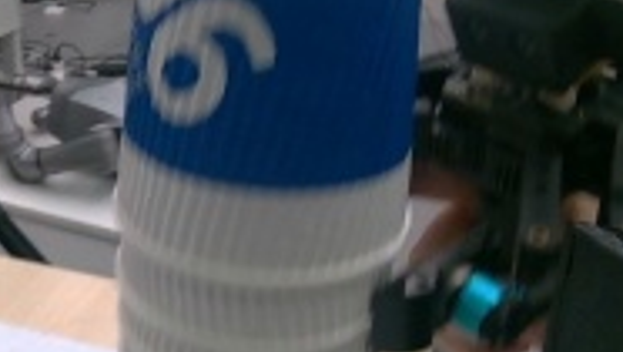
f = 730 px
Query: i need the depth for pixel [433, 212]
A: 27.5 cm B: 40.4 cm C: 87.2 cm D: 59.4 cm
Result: A
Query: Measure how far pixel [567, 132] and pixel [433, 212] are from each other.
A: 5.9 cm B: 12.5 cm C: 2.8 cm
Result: A
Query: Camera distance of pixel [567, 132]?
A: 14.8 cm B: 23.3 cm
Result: B
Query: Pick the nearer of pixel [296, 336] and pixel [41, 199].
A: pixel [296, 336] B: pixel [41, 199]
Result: A
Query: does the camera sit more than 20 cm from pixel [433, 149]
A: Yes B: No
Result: A
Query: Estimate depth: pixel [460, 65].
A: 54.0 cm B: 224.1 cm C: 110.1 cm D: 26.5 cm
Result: D
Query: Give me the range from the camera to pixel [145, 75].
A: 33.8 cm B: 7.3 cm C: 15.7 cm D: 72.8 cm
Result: C
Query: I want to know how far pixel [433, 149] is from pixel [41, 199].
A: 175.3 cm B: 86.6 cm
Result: A
